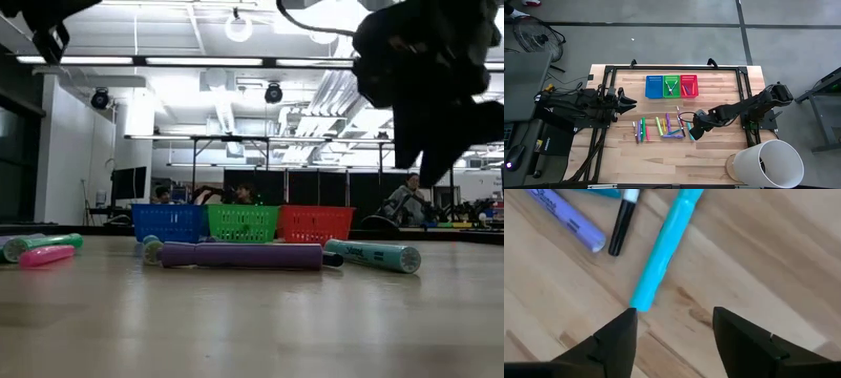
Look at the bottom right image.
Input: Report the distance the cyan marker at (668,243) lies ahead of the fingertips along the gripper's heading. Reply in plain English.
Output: The forward offset of the cyan marker at (668,243) from the gripper's fingertips along the tool axis is 6.7 centimetres.
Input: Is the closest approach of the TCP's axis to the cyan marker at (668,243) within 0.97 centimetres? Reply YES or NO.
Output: NO
